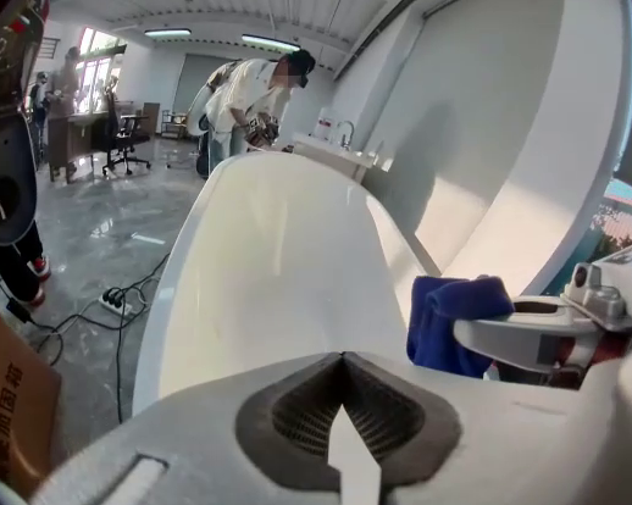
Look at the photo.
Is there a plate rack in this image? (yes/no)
No
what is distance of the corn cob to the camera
I don't see the corn cob anywhere in the frame.
The surface at x=388, y=133 vs the surface at x=367, y=107, which is nearer the lens?
The surface at x=388, y=133
